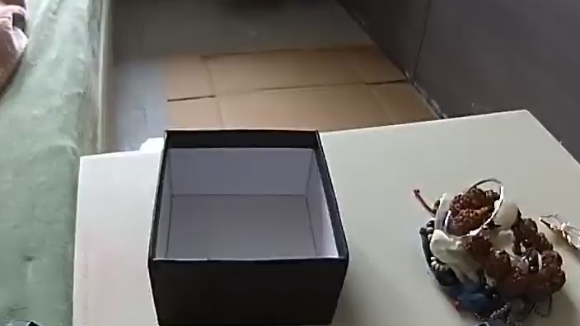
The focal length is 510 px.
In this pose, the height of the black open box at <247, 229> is 0.06 metres.
